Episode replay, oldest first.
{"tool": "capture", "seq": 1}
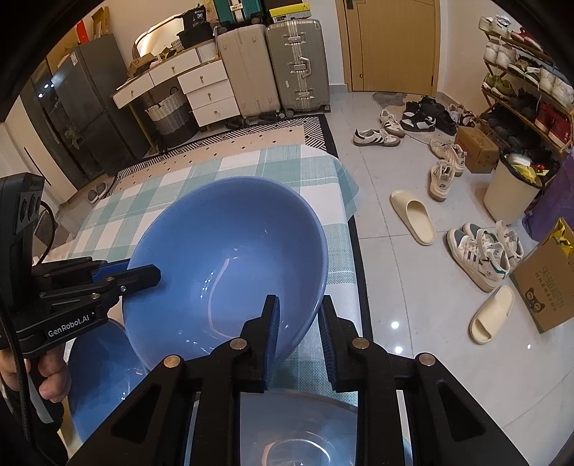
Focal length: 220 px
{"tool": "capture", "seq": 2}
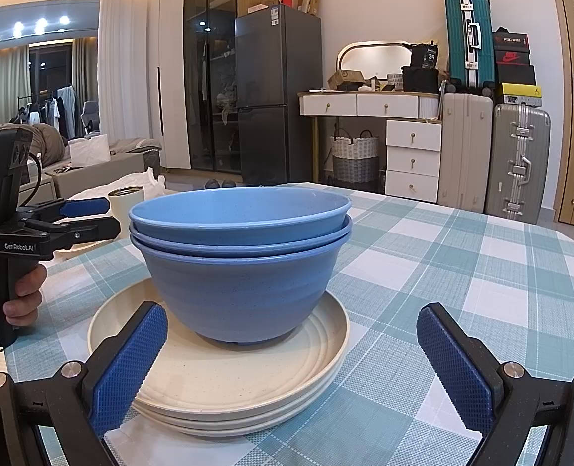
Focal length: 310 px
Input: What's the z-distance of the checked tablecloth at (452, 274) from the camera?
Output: 343 millimeters
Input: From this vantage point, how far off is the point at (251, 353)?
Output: 234 millimeters
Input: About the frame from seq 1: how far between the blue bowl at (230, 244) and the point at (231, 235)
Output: 9 millimeters
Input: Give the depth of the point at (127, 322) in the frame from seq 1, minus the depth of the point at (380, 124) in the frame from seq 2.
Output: -1930 millimeters
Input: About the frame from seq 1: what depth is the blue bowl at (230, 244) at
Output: 212 millimeters
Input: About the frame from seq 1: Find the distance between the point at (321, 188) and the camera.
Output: 304 millimeters
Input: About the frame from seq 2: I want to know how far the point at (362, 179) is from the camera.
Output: 2068 millimeters
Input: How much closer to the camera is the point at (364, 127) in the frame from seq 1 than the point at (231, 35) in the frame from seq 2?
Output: 1129 millimeters
